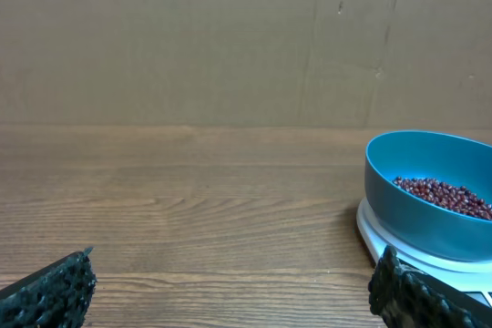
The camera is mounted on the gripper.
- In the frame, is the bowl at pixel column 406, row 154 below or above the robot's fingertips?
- Above
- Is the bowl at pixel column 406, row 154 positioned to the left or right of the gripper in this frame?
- Right
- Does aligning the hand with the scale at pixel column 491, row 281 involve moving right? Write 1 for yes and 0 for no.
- 1
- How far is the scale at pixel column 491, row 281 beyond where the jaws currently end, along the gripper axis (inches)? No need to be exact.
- Roughly 5 inches
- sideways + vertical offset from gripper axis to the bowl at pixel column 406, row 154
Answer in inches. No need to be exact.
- Right by 8 inches, down by 3 inches
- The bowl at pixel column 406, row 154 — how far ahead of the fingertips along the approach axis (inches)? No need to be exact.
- Roughly 10 inches
